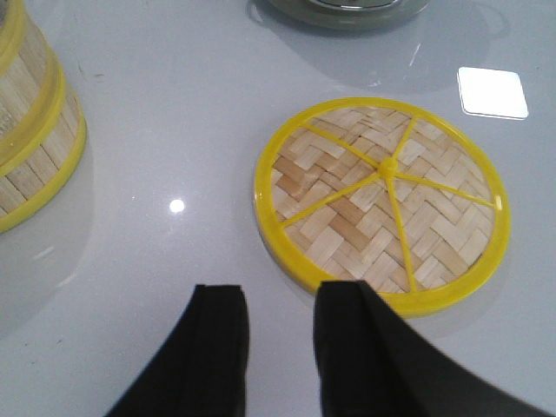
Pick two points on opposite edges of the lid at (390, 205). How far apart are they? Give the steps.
Real size ≈ 21.8 cm
Edges: (256, 169), (508, 237)
Size in the image = √((508 - 256)² + (237 - 169)²) = 261 px
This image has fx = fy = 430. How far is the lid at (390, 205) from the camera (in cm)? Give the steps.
Distance = focal length · real size / size in the image = 430 · 21.8 / 261 = 35.9 cm
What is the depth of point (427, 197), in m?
0.35
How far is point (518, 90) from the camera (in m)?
0.48
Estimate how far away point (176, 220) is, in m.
0.37
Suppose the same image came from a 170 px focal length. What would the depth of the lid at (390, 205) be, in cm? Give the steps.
Distance = focal length · real size / size in the image = 170 · 21.8 / 261 = 14.2 cm
